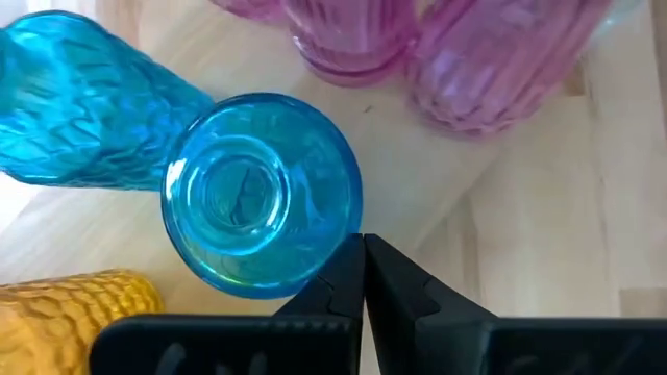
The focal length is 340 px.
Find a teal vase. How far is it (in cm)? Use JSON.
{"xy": [262, 190], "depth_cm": 11.6}
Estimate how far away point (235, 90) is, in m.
0.197
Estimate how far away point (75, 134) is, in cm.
11.0
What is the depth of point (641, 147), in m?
0.213
